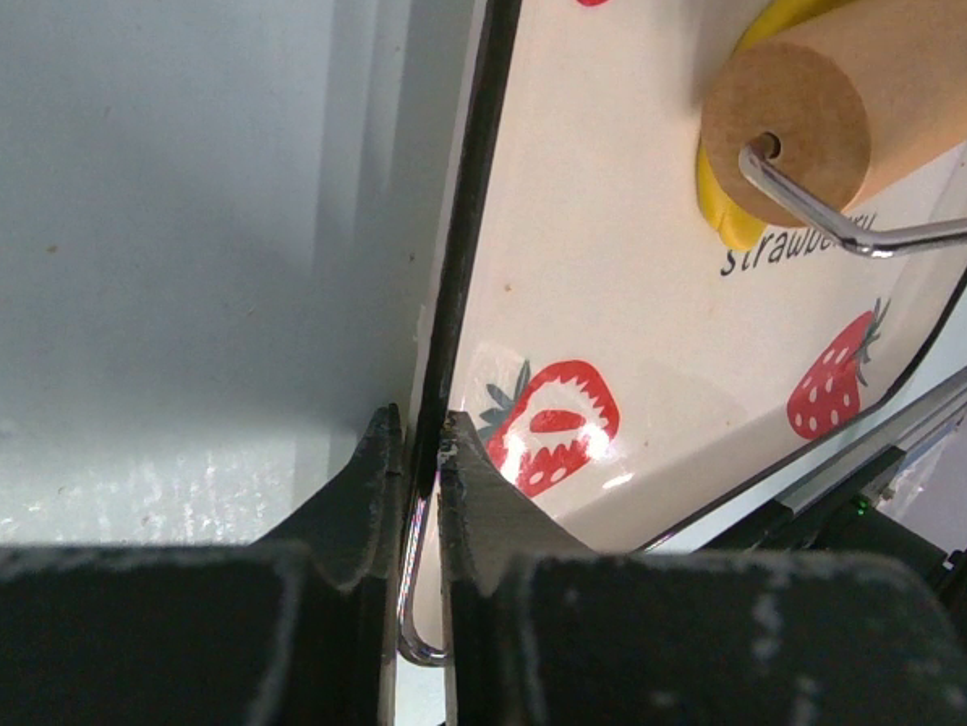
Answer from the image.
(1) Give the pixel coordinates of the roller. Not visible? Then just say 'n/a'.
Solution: x=907, y=70
